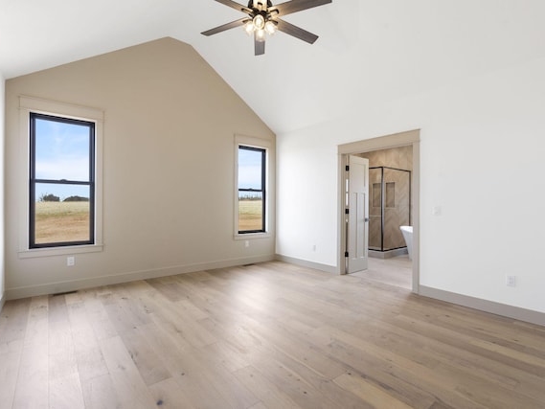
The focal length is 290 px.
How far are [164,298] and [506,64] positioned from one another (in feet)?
15.6

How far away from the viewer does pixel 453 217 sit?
136 inches

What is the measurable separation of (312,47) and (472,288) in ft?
11.9

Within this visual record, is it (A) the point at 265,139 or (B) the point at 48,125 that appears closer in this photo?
(B) the point at 48,125

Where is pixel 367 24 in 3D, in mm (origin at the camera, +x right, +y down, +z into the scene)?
(1083, -2049, 3258)

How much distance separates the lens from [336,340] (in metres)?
2.53

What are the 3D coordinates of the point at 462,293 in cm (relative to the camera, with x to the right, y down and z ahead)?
(227, 106, 337)

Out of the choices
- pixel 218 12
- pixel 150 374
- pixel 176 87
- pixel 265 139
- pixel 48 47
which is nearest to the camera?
pixel 150 374

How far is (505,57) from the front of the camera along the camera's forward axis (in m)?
2.94

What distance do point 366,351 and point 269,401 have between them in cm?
97

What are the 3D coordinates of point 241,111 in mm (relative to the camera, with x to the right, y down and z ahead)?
(-582, -1787, 5608)

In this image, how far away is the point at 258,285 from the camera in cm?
424

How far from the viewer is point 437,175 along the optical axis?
361 cm

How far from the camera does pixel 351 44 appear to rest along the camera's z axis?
3571 millimetres

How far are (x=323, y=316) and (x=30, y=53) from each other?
4.22 meters

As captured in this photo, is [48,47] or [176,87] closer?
[48,47]

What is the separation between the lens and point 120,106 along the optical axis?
4377 millimetres

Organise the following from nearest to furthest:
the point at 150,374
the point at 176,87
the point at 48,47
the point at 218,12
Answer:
1. the point at 150,374
2. the point at 48,47
3. the point at 218,12
4. the point at 176,87

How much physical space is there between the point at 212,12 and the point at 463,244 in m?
4.35

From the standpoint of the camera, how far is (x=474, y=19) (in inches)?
108

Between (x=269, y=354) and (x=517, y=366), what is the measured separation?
73.4 inches

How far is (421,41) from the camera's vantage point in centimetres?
315

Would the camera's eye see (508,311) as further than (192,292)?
No
